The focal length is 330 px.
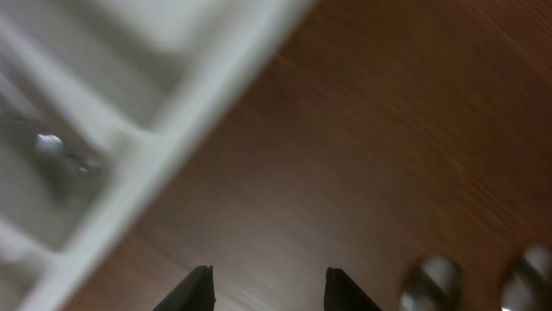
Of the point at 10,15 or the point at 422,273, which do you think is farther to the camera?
the point at 422,273

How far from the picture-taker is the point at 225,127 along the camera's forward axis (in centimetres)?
22.4

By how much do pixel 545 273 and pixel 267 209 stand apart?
213mm

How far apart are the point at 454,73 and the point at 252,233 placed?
0.575 ft

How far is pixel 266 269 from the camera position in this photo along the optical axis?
0.25 m

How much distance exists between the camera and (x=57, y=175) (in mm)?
232

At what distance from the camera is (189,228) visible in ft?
0.80

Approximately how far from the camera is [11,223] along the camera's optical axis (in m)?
0.24

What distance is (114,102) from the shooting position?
8.65 inches

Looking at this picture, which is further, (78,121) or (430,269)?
(430,269)

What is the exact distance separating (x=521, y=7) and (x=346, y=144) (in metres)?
0.13

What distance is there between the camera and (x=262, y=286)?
0.830 ft

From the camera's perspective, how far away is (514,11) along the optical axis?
0.21m

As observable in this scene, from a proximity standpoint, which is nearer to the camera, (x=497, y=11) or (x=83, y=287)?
(x=497, y=11)

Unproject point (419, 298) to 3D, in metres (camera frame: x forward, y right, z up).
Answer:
(0.253, 0.111, -0.111)

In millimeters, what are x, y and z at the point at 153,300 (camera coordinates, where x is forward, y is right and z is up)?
(258, -99, -117)

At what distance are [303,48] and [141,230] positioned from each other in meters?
0.18

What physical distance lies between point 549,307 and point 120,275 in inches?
13.12

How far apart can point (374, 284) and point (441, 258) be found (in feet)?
0.17

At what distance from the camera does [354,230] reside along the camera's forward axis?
0.24 m

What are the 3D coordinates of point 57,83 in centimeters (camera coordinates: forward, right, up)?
(21.7, -14.9, 4.9)
